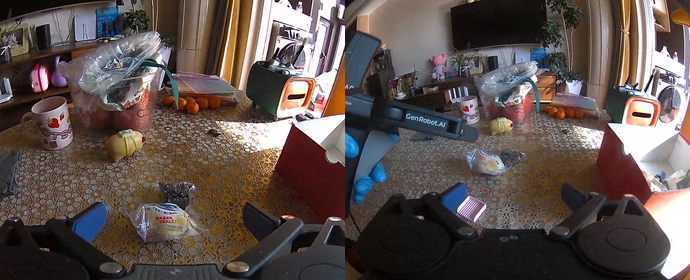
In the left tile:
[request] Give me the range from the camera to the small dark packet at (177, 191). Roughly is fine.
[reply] Around 33cm
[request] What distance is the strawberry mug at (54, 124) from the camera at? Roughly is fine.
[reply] Around 39cm
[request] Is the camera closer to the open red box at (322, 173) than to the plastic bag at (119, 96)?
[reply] Yes
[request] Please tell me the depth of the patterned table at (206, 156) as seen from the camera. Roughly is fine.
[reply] Around 43cm
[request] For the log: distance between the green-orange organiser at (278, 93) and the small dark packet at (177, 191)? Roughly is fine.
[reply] Around 39cm
